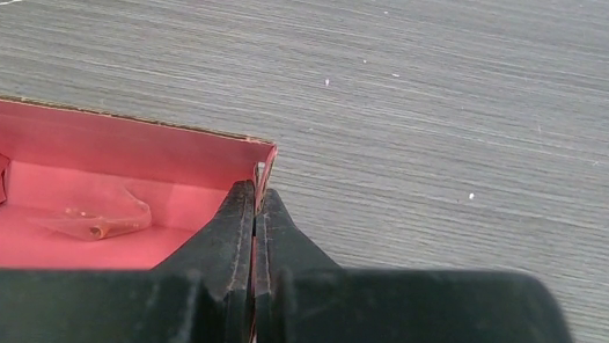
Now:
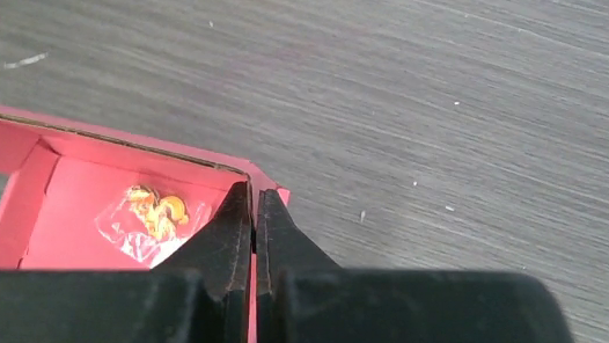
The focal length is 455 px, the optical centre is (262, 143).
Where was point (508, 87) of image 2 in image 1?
[422, 1]
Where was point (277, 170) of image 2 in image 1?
[249, 59]
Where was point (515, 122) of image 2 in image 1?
[433, 21]
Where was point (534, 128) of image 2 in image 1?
[447, 24]
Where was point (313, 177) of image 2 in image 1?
[280, 62]
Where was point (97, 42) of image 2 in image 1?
out of view
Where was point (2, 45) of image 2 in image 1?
out of view
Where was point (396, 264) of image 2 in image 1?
[360, 113]
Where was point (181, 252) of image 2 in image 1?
on the gripper
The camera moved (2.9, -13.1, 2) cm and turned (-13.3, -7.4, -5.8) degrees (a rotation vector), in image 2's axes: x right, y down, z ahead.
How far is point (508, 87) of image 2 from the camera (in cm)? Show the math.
Match in image 1: (422, 1)
Lens distortion: small
Corrected for the turn = (422, 1) rotated by (13.3, 7.4, 5.8) degrees = (536, -116)
Disparity in y = -116 - 87 = -203 px
Pixels from centre = -116 - 143 = -259 px
Depth = (focal length × move down - pixels from centre × move ahead) / disparity = (455 × (-13.1) - (-259) × 2) / (-203) = (-5960.5 - (-518)) / (-203) = -5442.5 / (-203) = 26.8 cm
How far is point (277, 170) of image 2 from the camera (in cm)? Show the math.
Match in image 1: (249, 59)
Lens distortion: small
Corrected for the turn = (249, 59) rotated by (13.3, 7.4, 5.8) degrees = (324, -56)
Disparity in y = -56 - 170 = -226 px
Pixels from centre = -56 - 143 = -199 px
Depth = (focal length × move down - pixels from centre × move ahead) / disparity = (455 × (-13.1) - (-199) × 2) / (-226) = (-5960.5 - (-398)) / (-226) = -5562.5 / (-226) = 24.6 cm
